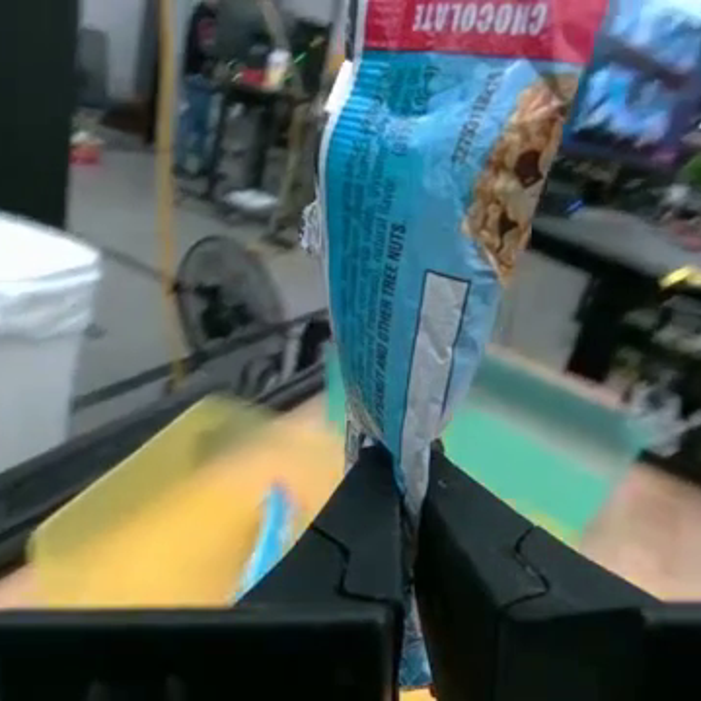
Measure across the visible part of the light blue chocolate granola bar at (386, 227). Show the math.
Physical size ≈ 3.0 cm
Opposite edges: (315, 202), (511, 272)
Size in the image = √((511 − 315)² + (272 − 202)²) = 208 px
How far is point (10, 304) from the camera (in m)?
1.362
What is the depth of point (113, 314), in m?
2.725
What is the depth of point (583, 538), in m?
0.520
